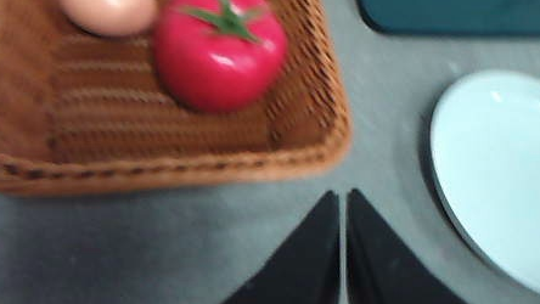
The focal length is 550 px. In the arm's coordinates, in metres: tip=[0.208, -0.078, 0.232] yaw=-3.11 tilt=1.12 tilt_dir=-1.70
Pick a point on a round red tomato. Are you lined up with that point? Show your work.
Round red tomato: at (219, 44)
Going straight down, the gripper lands: below the picture
Gap right in the picture ≈ -0.034 m
Gap up in the picture ≈ 0.160 m
Picture right, in the arm's axes = (cos(yaw), sin(yaw)) = (cos(-3.11), sin(-3.11)) = (-1.000, -0.032)
Picture up, in the arm's axes = (-sin(yaw), cos(yaw)) = (0.032, -1.000)
Move = gap right × picture right + gap up × picture up = -0.034 × (-1.000, -0.032) + 0.160 × (0.032, -1.000) = (0.039, -0.159) m
Target = tip + move = (0.208, -0.078) + (0.039, -0.159) = (0.247, -0.237) m
Length of the move = √(0.039² + (-0.159)²) = 0.164 m
Lined up (within 0.02 m)? 0.164 ≥ 0.02, so no
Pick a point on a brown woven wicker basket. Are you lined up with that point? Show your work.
Brown woven wicker basket: at (311, 100)
Going straight down, the gripper lands: below the picture
Gap right in the picture ≈ 0.028 m
Gap up in the picture ≈ 0.160 m
Picture right, in the arm's axes = (cos(yaw), sin(yaw)) = (cos(-3.11), sin(-3.11)) = (-1.000, -0.032)
Picture up, in the arm's axes = (-sin(yaw), cos(yaw)) = (0.032, -1.000)
Move = gap right × picture right + gap up × picture up = 0.028 × (-1.000, -0.032) + 0.160 × (0.032, -1.000) = (-0.023, -0.161) m
Target = tip + move = (0.208, -0.078) + (-0.023, -0.161) = (0.185, -0.239) m
Length of the move = √((-0.023)² + (-0.161)²) = 0.163 m
Lined up (within 0.02 m)? 0.163 ≥ 0.02, so no
